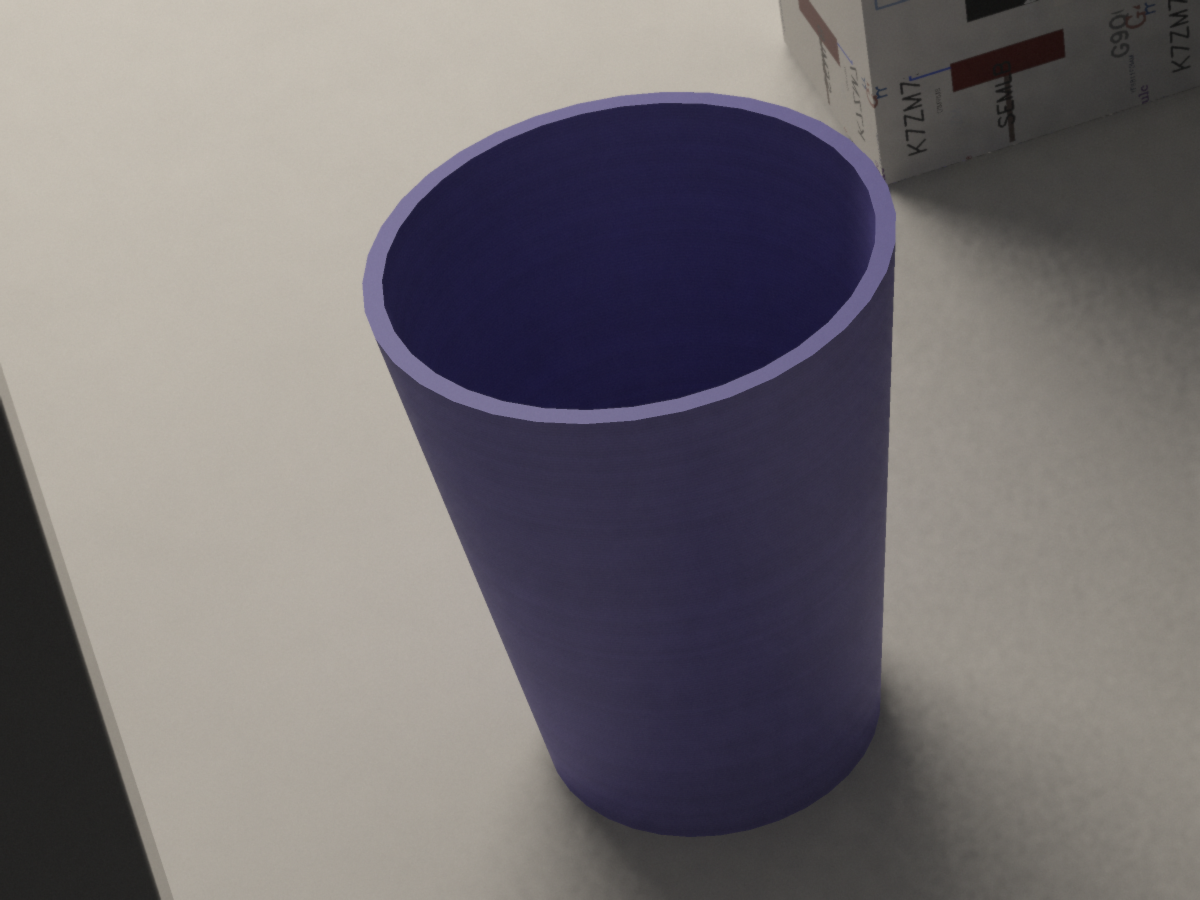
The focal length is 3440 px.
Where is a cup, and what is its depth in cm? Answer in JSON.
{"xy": [689, 515], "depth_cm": 49.5}
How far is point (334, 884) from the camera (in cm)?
55.6
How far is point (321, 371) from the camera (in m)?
0.659
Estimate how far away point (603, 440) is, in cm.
48.3
